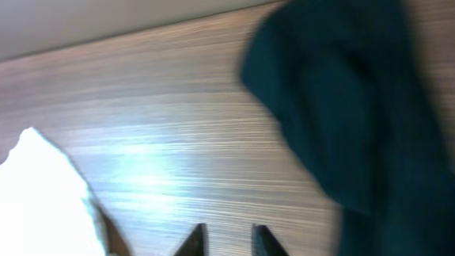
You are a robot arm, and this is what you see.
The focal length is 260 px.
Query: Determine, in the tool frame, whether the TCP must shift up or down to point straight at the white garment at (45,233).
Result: For pointing at the white garment at (45,233), the required vertical shift in the tool frame is down.
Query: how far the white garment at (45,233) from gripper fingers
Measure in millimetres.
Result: The straight-line distance between the gripper tips and the white garment at (45,233) is 407mm.
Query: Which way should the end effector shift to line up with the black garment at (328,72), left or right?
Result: Horizontally, the black garment at (328,72) is offset from the gripper to the right.
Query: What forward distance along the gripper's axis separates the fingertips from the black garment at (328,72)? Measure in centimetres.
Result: Counting only the direction the gripper points, the black garment at (328,72) is ahead of the jaw tips by 17cm.
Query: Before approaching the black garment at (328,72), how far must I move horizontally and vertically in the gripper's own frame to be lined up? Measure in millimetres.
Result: The sideways and vertical offset from the gripper's axis to the black garment at (328,72) is 85mm right and 31mm up.
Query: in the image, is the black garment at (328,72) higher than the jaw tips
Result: Yes.
